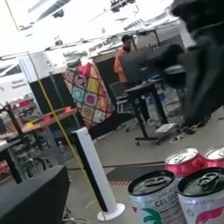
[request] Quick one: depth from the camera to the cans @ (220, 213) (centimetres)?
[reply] 22.3
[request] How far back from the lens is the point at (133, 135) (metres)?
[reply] 5.185
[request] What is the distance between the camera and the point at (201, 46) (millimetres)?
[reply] 301
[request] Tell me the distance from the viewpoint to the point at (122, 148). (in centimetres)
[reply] 477.7
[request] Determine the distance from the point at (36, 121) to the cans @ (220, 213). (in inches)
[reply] 158.4
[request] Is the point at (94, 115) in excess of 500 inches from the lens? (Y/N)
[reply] N
